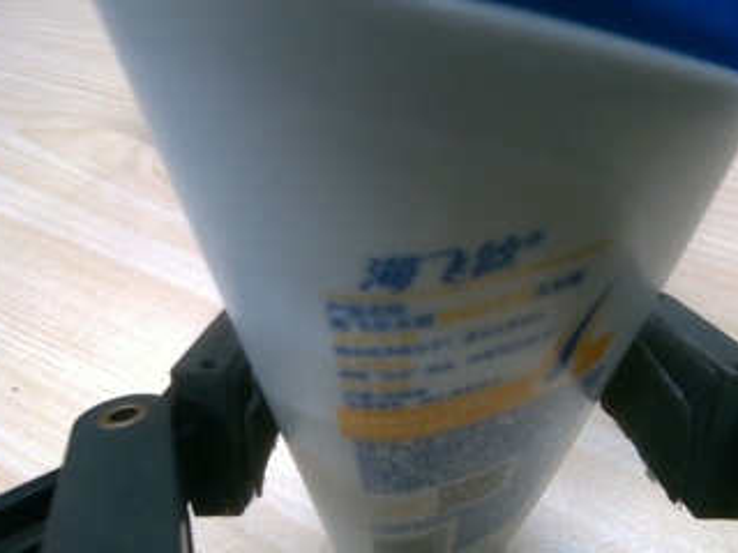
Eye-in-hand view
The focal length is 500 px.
the depth at the spot at <729, 289> (millimeters)? Format: JSON -> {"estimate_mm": 189}
How far is the spot at <21, 422> from the bottle at <432, 266> (millimeters)? Format: JSON -> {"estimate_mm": 185}
Which is farther from the spot the photo was taken from, the bottle at <432, 266> or the spot at <21, 422>? Format: JSON -> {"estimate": "spot at <21, 422>"}
Is the spot at <443, 54> in excess of 10 mm from the lens? Format: JSON -> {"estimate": true}
Looking at this photo, what's the depth of the spot at <699, 372> (millimeters)? Format: JSON -> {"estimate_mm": 68}
